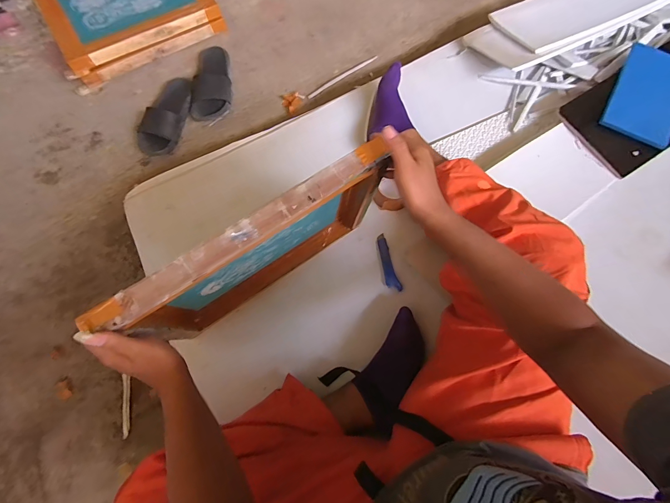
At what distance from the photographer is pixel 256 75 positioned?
3.403 ft

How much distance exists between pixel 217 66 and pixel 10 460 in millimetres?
1055

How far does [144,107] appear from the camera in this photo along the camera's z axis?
38.35 inches

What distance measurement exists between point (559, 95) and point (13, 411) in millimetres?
1505

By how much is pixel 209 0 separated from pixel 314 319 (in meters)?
1.03

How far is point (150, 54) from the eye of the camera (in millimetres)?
1015

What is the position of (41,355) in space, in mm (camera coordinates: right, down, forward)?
(-635, 224, 722)

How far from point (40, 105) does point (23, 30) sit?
1.042ft

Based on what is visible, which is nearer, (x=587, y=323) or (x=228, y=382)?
(x=587, y=323)

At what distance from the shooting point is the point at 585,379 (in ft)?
1.22

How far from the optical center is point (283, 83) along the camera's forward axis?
1.04m

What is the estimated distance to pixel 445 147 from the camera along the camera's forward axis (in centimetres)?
84.6

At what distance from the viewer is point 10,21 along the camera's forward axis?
42.10 inches

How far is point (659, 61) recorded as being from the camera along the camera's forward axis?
31.65 inches

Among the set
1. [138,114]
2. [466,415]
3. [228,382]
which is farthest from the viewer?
[138,114]

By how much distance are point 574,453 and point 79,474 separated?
895mm

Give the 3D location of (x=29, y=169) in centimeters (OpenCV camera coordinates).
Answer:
(-84.4, -22.5, 92.4)

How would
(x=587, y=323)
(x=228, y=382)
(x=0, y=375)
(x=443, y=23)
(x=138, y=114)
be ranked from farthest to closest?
1. (x=443, y=23)
2. (x=138, y=114)
3. (x=0, y=375)
4. (x=228, y=382)
5. (x=587, y=323)

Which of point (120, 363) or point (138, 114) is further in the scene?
point (138, 114)

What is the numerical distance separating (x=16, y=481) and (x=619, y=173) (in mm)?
1424

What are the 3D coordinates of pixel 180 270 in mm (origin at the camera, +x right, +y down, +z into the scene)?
(-192, 24, 415)

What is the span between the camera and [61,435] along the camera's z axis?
71.8 centimetres

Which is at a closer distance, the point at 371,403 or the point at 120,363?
the point at 120,363
